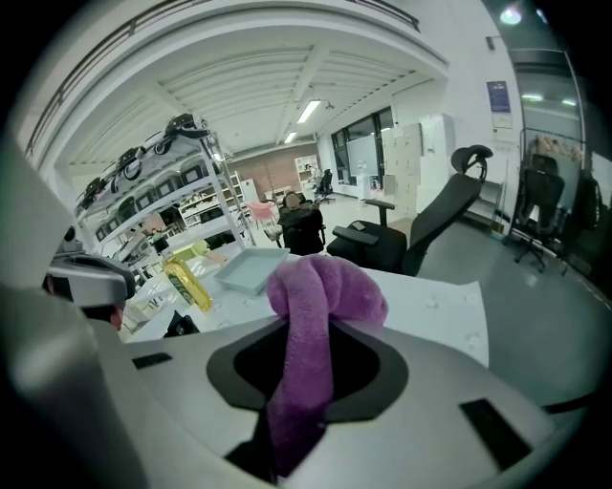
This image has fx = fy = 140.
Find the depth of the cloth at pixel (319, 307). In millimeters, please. 86 millimeters
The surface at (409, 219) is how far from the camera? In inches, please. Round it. 95 inches
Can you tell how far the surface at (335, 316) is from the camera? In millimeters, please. 94 millimeters
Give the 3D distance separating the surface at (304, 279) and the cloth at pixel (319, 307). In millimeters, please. 22 millimeters
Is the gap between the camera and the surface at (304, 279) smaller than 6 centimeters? no
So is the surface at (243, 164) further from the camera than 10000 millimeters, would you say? no
